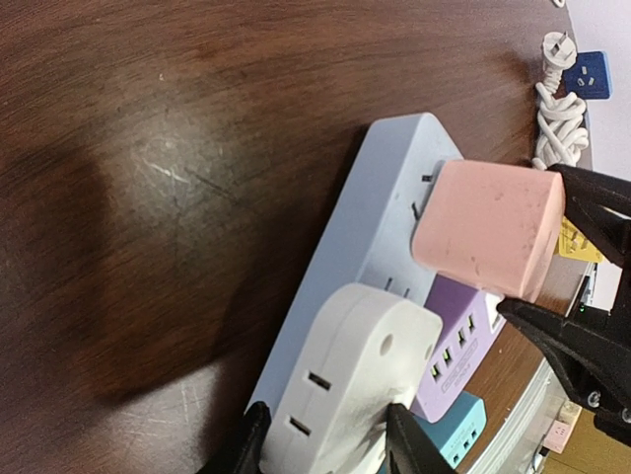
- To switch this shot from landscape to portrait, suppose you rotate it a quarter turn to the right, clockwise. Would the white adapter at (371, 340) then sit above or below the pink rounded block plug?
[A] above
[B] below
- [A] above
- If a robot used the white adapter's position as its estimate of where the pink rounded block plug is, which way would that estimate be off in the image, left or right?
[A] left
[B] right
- [A] left
